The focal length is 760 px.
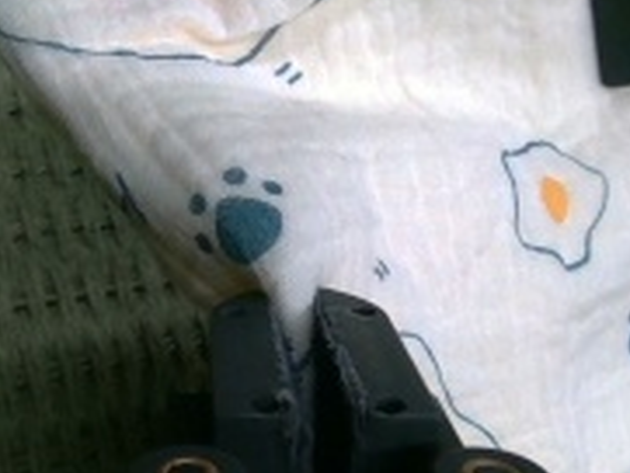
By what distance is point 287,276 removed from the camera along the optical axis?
0.370 feet

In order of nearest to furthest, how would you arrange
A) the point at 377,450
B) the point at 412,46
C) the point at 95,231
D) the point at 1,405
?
the point at 377,450, the point at 412,46, the point at 1,405, the point at 95,231

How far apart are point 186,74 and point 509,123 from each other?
3.35 inches

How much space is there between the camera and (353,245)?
130mm

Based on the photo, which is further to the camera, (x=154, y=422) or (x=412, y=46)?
(x=154, y=422)

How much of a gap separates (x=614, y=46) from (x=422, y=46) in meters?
0.052

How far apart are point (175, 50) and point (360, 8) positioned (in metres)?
0.049

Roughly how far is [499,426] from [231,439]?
0.092 metres

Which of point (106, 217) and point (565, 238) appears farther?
point (106, 217)

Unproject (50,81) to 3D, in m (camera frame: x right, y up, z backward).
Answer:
(-0.042, 0.024, -0.118)

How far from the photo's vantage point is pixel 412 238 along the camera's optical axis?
0.481ft

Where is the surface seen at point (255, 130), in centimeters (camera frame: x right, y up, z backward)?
(-1.0, 1.7, -12.6)

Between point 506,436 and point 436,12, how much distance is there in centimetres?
9.1

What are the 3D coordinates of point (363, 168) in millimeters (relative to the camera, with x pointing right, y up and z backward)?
(9, 12, -144)

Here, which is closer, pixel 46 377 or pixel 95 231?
pixel 46 377

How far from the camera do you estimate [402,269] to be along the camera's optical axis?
0.142 metres

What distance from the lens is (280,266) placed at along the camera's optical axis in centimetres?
11.2

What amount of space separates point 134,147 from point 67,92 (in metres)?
0.014

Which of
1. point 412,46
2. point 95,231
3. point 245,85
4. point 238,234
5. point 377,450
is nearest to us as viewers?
point 377,450

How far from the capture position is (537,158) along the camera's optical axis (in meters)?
0.180

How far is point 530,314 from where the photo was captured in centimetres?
16.5

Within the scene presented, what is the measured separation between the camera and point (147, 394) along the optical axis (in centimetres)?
24.0

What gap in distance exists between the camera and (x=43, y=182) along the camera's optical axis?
0.857ft
